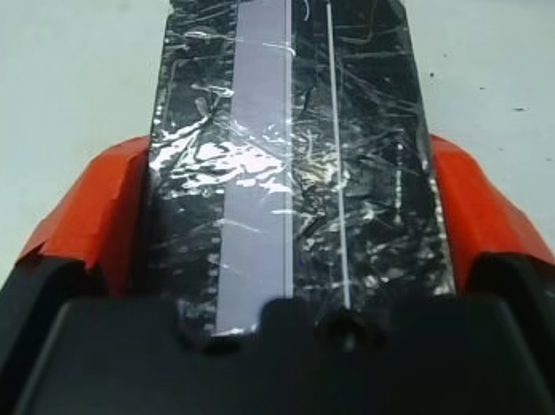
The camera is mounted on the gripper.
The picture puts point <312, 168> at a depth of 4 in.
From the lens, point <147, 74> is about 6 in away.
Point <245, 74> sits 5 in from the camera.
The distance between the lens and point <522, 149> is 6 in.
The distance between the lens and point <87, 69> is 6 in.
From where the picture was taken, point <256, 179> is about 4 in away.
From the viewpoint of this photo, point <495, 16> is 7 in away.
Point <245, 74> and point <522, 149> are 4 in apart.
